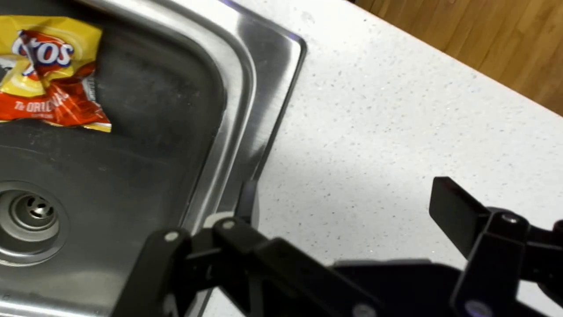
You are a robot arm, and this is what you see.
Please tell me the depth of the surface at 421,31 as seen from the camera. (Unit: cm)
123.6
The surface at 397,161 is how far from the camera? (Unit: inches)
13.1
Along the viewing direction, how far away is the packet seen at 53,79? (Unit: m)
0.261
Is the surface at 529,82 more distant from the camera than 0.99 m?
yep
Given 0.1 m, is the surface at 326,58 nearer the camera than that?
nope
